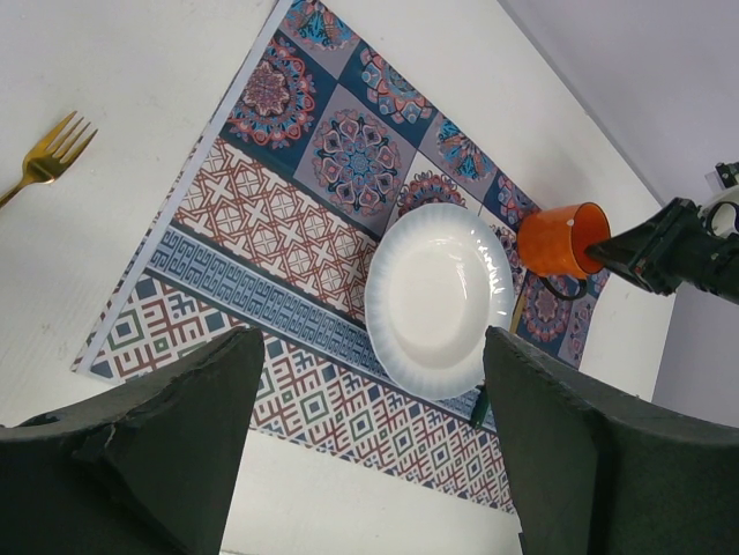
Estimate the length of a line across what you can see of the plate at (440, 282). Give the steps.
Actual span ≈ 20.4 cm
Opposite edges: (394, 380), (479, 218)
Span in pixels = √((479 − 394)² + (380 − 218)²) = 183 px
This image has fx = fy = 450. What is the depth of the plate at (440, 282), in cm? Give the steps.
Depth = focal length × actual span / span in pixels = 450 × 20.4 / 183 = 50.2 cm
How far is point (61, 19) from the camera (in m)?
0.331
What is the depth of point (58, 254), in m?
0.330
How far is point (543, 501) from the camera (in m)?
0.096
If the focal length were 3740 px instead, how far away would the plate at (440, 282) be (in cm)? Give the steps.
Depth = focal length × actual span / span in pixels = 3740 × 20.4 / 183 = 416.9 cm
